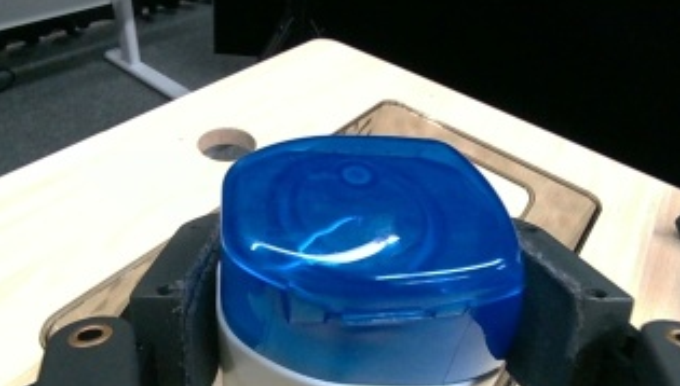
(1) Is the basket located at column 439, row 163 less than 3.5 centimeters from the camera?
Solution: I don't see any basket in this image.
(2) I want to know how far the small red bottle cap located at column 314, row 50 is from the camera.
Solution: I don't see a small red bottle cap.
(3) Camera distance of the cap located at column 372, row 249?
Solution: 7.1 centimeters
